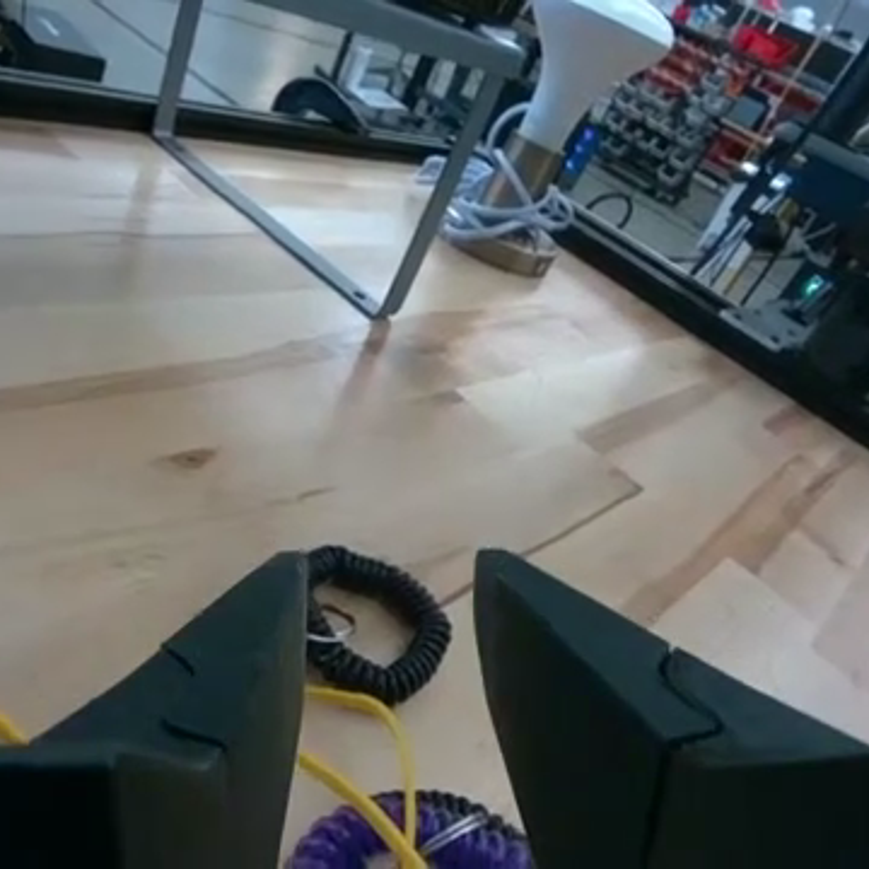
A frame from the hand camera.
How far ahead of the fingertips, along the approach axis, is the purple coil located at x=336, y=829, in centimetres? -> It's 2.5 cm.
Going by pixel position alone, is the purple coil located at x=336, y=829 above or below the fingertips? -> The purple coil located at x=336, y=829 appears below the fingertips in the frame.
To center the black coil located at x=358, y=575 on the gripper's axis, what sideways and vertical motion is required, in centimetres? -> You'd move 0.1 cm to the left and 5.8 cm down.
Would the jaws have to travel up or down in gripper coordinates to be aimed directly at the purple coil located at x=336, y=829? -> You'd move down.
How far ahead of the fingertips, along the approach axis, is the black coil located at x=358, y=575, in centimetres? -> It's 10.4 cm.
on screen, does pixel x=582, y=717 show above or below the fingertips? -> Pixel x=582, y=717 appears below the fingertips in the image.
